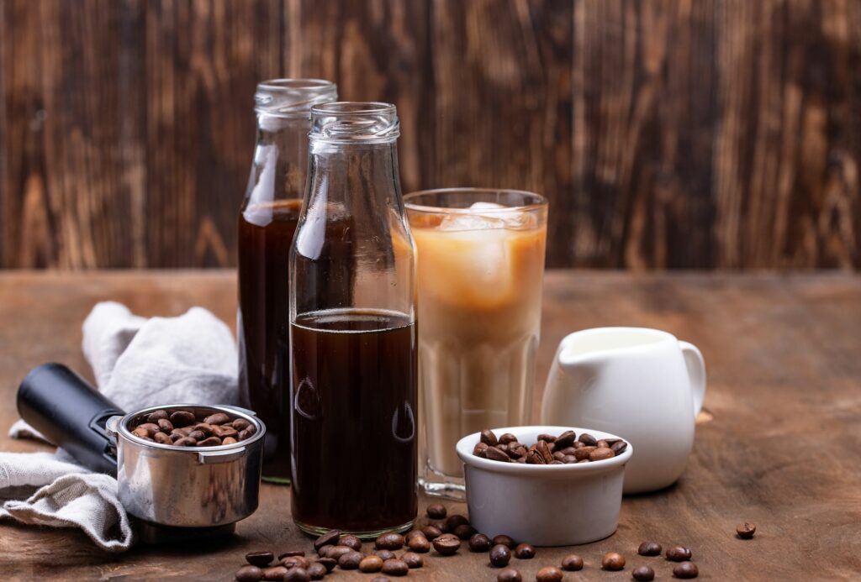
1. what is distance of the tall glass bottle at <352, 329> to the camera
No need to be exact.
87 centimetres.
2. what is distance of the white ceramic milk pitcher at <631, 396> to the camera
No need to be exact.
94 centimetres.
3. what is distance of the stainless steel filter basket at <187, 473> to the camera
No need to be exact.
85 centimetres.
